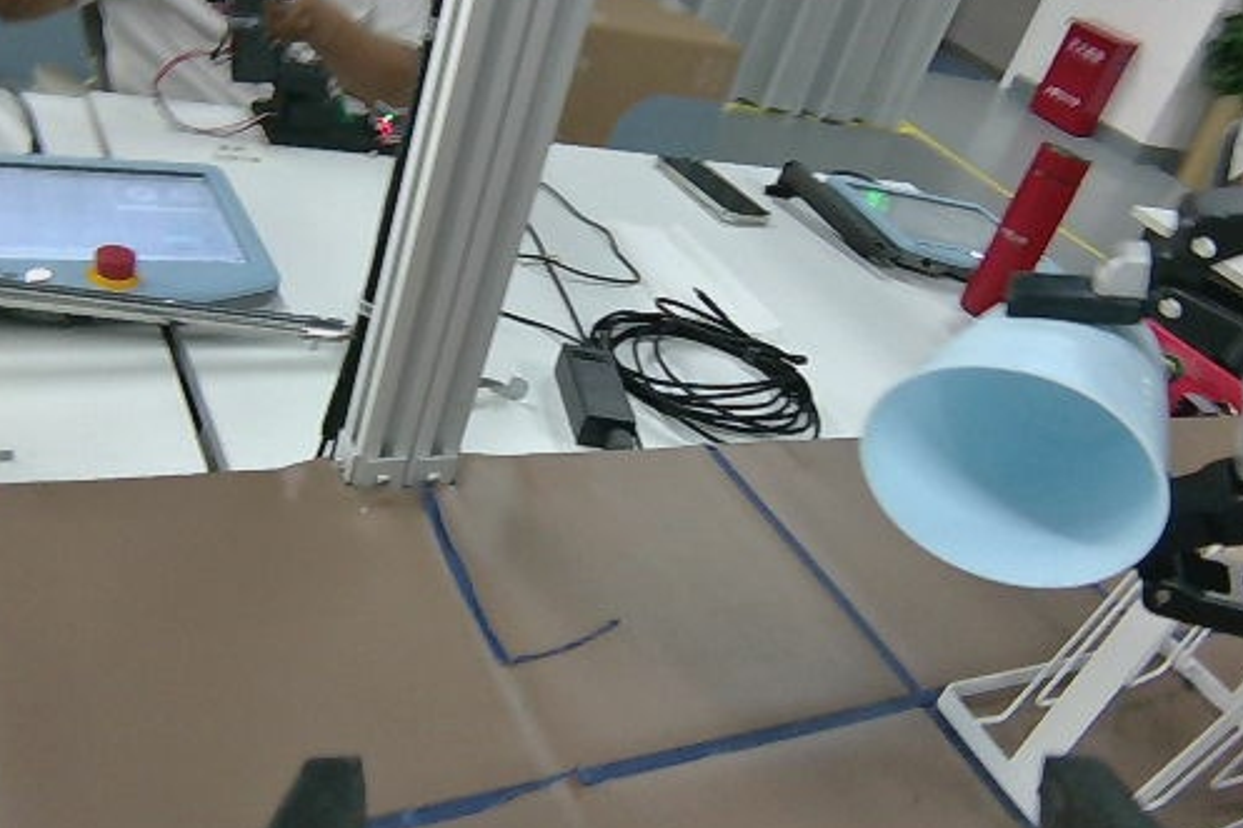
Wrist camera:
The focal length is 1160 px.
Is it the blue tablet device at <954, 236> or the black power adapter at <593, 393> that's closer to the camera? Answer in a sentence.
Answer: Of the blue tablet device at <954, 236> and the black power adapter at <593, 393>, the one in front from the camera's view is the black power adapter.
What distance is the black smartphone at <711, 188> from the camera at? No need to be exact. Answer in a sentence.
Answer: The black smartphone at <711, 188> sits 148 cm from the camera.
